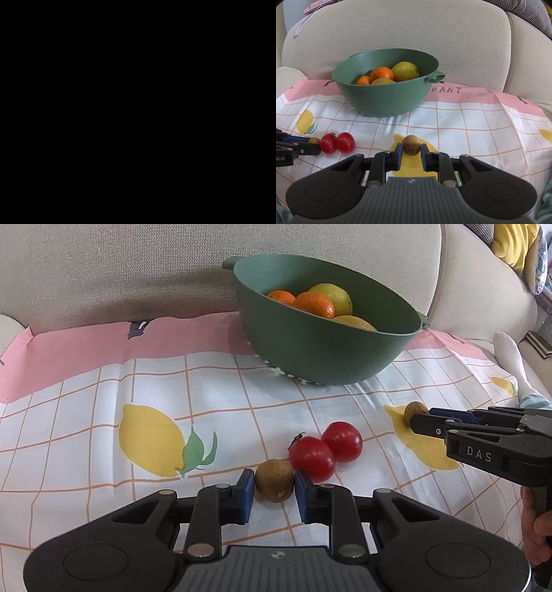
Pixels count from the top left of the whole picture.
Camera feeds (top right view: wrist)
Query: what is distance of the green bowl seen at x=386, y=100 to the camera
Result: 17.0 cm
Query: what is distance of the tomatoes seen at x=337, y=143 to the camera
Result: 16.3 cm
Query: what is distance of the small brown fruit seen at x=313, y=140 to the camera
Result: 15.6 cm
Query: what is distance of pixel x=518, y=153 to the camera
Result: 15.1 cm
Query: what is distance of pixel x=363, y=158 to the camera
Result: 8.6 cm
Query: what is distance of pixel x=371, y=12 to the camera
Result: 26.4 cm
